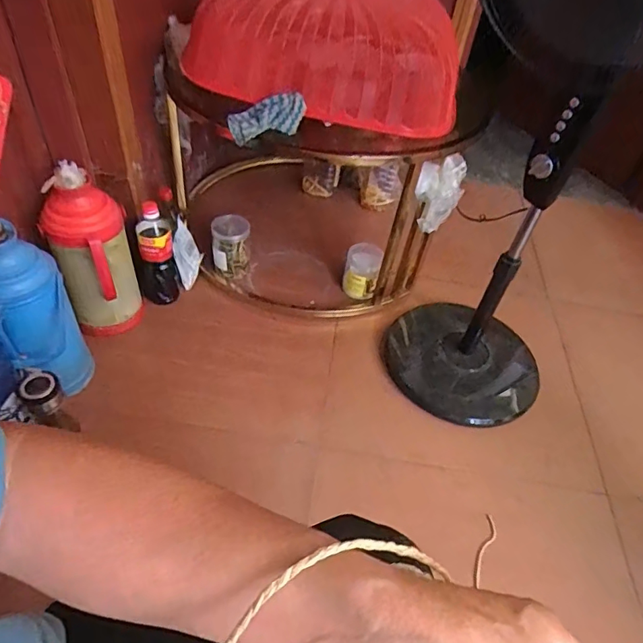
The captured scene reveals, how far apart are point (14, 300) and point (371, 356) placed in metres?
0.741

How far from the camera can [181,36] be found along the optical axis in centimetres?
117.0

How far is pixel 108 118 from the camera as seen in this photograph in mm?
997

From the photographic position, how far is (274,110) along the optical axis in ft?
3.120

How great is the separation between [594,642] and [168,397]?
938 mm

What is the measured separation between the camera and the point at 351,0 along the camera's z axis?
3.208 feet

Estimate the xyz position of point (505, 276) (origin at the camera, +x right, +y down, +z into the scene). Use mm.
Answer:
(374, -92, 994)

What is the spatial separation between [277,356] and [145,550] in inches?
35.13

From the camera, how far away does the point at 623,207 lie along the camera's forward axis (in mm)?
1696

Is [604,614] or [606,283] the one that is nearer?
[604,614]

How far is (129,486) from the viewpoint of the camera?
0.268 meters

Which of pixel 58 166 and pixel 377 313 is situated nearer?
pixel 58 166

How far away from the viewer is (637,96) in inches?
61.22

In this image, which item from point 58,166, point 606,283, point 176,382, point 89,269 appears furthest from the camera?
point 606,283

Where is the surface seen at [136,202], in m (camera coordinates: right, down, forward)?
(-0.423, -0.272, 1.120)

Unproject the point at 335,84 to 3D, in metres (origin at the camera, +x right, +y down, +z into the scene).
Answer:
(0.027, -0.464, 0.959)

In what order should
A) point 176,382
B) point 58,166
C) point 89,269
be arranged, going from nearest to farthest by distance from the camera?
point 58,166 → point 89,269 → point 176,382

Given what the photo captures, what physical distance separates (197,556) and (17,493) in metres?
0.103

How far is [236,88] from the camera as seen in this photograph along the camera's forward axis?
3.372 feet

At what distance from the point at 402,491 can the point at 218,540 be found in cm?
79.3

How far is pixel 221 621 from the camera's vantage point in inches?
10.07

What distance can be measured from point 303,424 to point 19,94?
0.838 m

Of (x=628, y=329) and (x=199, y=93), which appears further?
(x=628, y=329)
